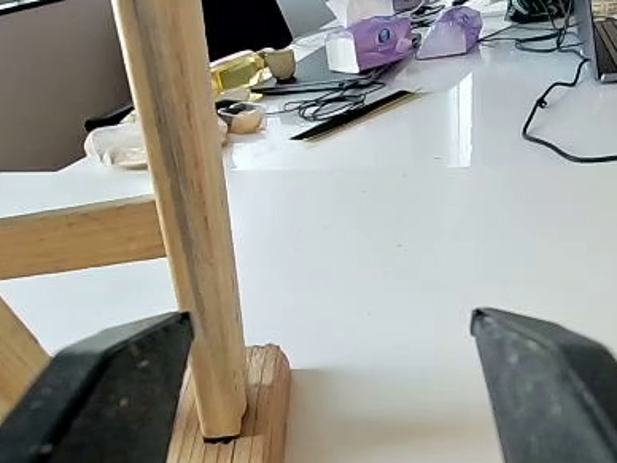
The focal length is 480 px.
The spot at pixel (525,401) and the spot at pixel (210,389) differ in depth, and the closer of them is the spot at pixel (525,401).
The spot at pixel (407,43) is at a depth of 33.4 inches.
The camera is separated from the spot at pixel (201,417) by 8.2 inches.
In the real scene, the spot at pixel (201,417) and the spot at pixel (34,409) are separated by 6.2 inches, point to point.
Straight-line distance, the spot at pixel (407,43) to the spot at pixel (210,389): 30.8 inches.
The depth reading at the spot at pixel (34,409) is 2.5 inches.
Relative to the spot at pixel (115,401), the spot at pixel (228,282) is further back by 4.3 inches.
